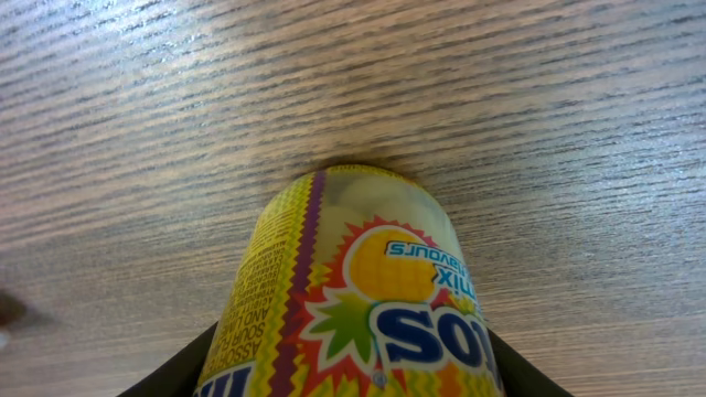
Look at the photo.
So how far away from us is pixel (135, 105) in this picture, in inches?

~3.5 inches

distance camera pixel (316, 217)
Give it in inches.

~3.1 inches

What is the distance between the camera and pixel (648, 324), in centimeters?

~12.9 centimeters

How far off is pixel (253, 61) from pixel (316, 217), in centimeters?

~3.9 centimeters

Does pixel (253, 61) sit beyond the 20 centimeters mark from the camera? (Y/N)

N

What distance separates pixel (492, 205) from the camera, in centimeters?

~10.2 centimeters

